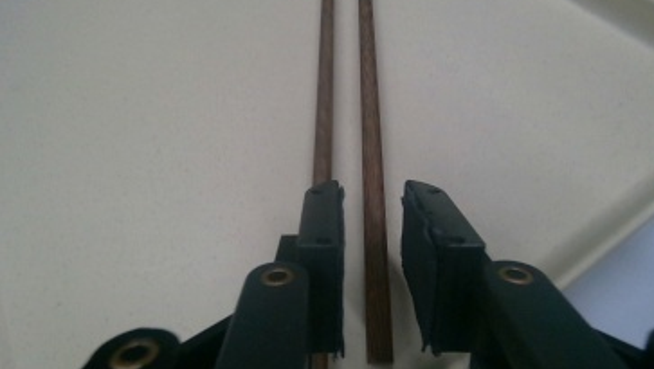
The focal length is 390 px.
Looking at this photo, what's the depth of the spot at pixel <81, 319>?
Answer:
12.4 cm
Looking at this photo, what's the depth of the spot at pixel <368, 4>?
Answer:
17.1 cm
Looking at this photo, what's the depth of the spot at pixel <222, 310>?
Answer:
11.8 cm
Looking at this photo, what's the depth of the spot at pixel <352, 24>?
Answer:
17.0 cm
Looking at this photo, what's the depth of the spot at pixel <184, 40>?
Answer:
18.0 cm
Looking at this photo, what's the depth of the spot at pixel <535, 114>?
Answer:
13.4 cm
